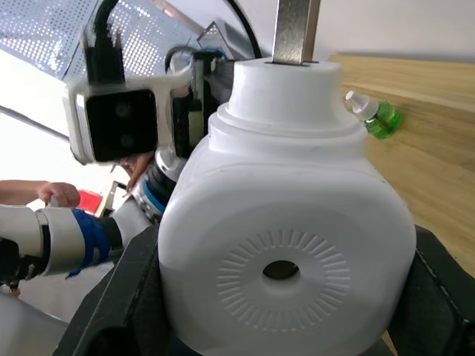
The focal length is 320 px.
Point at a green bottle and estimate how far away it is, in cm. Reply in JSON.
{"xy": [381, 118], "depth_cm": 42.3}
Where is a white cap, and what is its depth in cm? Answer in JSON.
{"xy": [364, 107], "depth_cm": 41.4}
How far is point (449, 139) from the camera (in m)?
0.347
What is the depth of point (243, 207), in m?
0.065
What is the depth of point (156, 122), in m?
0.186
